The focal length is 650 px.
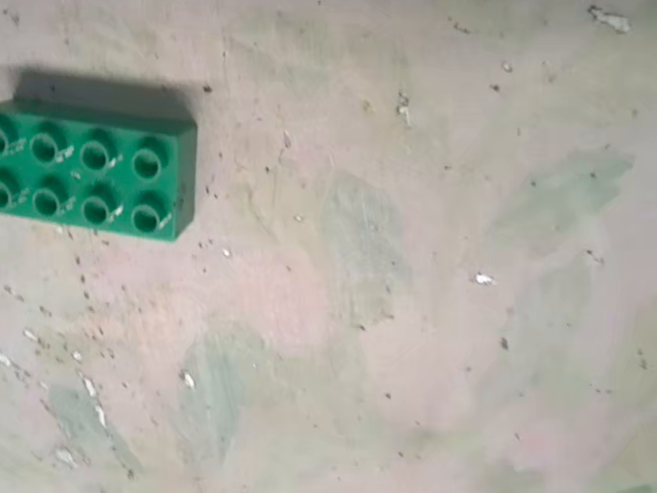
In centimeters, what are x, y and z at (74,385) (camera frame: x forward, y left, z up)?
(24.5, 9.9, -5.0)

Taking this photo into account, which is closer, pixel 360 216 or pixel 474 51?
pixel 474 51

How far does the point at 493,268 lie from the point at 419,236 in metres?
0.025

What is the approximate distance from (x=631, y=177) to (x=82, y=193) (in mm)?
165

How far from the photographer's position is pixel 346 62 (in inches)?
7.62

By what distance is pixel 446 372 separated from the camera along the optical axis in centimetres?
22.5

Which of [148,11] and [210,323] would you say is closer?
[148,11]

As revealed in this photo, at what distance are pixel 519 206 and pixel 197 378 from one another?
0.125 metres

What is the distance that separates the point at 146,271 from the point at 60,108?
0.059m

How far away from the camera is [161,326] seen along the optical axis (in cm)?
23.1

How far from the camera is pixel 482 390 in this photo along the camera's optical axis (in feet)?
0.741

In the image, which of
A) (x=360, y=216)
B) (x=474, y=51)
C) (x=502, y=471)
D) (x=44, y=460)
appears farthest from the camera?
(x=44, y=460)

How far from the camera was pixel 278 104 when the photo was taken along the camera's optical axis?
0.200 m

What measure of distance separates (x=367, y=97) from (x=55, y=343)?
0.476ft

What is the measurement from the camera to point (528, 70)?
0.189 meters

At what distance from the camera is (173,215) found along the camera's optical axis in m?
0.196

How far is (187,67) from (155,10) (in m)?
0.019

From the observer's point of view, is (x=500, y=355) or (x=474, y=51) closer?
(x=474, y=51)

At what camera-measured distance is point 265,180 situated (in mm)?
209

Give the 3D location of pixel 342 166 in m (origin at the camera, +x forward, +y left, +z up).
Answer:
(0.204, -0.004, 0.024)

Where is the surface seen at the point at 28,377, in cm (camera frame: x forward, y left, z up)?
(24.6, 11.8, -4.8)

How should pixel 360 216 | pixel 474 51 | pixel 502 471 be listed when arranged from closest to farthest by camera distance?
pixel 474 51 < pixel 360 216 < pixel 502 471

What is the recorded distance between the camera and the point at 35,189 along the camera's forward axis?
0.640ft
